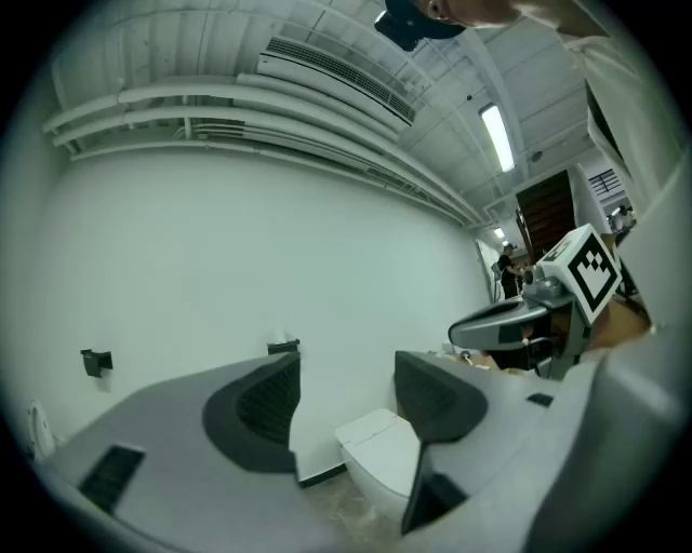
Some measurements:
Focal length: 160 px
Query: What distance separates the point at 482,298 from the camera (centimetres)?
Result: about 278.4 centimetres
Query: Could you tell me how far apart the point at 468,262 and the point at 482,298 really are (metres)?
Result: about 0.849 metres
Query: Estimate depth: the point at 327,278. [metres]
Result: about 1.089 metres
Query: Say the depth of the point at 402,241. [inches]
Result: about 65.9 inches
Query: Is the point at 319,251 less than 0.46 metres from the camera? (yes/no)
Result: no
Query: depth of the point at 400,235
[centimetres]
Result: about 168.1 centimetres
